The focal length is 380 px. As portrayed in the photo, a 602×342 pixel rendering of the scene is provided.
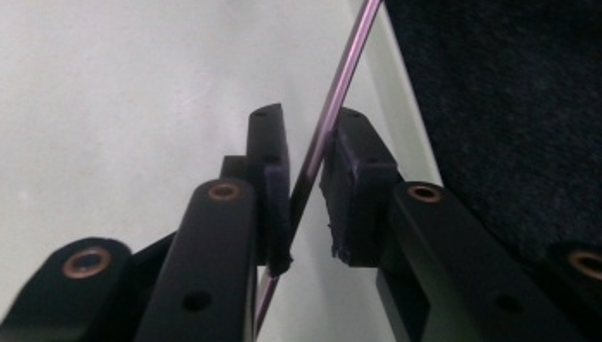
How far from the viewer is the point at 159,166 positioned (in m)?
0.15

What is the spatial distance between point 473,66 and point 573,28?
0.04m

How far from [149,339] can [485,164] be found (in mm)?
191

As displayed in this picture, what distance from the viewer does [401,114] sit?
0.16 m

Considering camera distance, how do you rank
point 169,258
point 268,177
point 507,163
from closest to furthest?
1. point 169,258
2. point 268,177
3. point 507,163

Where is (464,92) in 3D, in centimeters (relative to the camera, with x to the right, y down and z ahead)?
(8.0, -3.9, 18.9)

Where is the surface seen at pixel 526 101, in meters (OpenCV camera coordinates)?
(0.104, -0.032, 0.179)

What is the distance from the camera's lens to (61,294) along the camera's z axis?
0.176 ft

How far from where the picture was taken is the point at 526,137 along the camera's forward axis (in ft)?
0.61

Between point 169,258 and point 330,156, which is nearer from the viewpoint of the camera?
point 169,258

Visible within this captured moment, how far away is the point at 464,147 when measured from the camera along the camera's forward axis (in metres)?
0.20

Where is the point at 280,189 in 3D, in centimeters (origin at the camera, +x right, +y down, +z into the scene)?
(-0.5, 0.4, 8.5)

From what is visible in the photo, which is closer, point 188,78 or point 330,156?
point 330,156

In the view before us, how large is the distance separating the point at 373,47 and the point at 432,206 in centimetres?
10.8

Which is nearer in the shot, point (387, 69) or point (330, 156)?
point (330, 156)

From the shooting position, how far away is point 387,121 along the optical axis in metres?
0.16

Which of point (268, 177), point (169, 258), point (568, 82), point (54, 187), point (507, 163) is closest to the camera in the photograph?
point (169, 258)

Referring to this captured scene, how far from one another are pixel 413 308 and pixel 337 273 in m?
0.08

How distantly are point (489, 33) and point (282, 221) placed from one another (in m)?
0.14

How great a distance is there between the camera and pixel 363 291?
0.15 metres

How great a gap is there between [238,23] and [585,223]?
0.621 feet

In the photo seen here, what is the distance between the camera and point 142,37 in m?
0.16

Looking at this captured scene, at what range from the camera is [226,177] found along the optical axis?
0.09m
